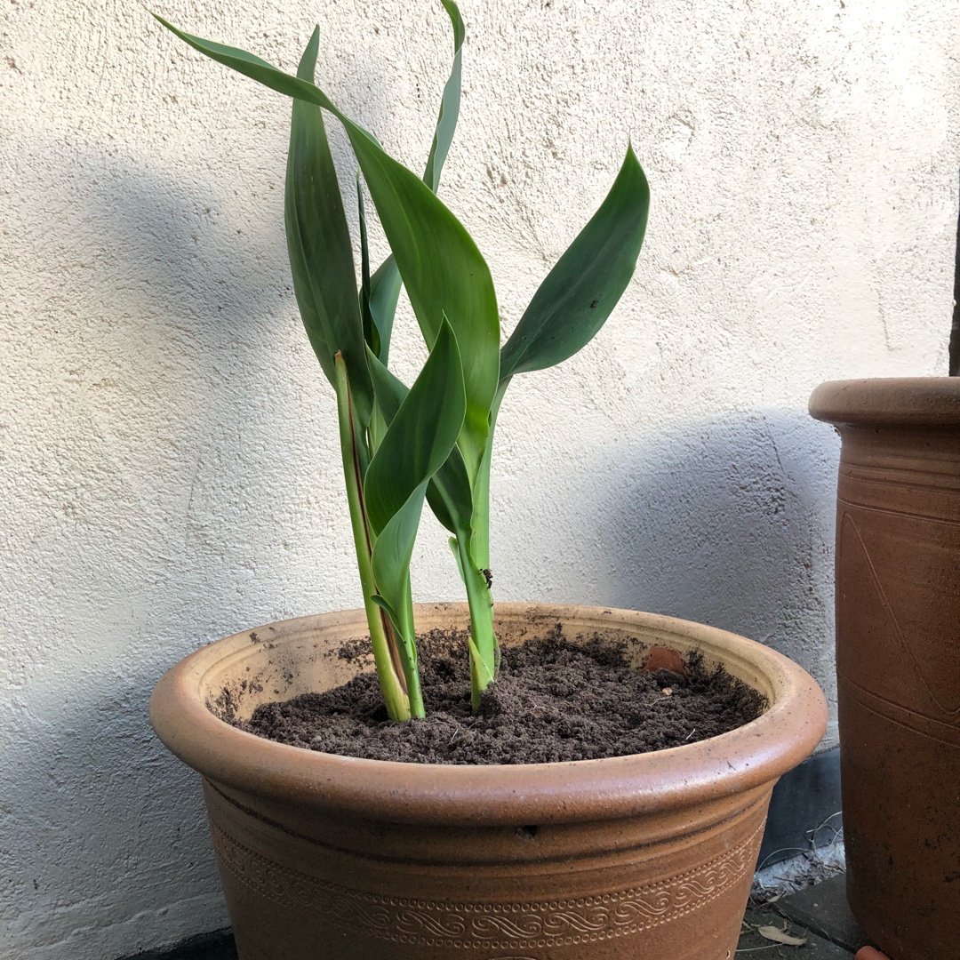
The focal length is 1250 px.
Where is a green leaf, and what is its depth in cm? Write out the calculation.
Position in the image: (415, 249)
Endpoints: (154, 14), (495, 391)
Size in the image = √((495 − 154)² + (391 − 14)²) = 508 px
Real size ≈ 31.7 cm
Depth = focal length × real size / size in the image = 1250 × 31.7 / 508 = 78.0 cm
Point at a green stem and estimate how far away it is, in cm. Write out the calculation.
Position in the image: (364, 554)
Endpoints: (338, 352), (396, 721)
Size in the image = √((396 − 338)² + (721 − 352)²) = 374 px
Real size ≈ 25.8 cm
Depth = focal length × real size / size in the image = 1250 × 25.8 / 374 = 86.2 cm
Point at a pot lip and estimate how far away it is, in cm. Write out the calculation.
Position in the image: (500, 780)
Endpoints: (174, 752), (817, 742)
Size in the image = √((817 − 174)² + (752 − 742)²) = 643 px
Real size ≈ 35.9 cm
Depth = focal length × real size / size in the image = 1250 × 35.9 / 643 = 69.8 cm
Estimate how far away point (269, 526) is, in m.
0.998
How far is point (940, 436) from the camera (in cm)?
96.3
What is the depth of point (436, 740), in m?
0.812
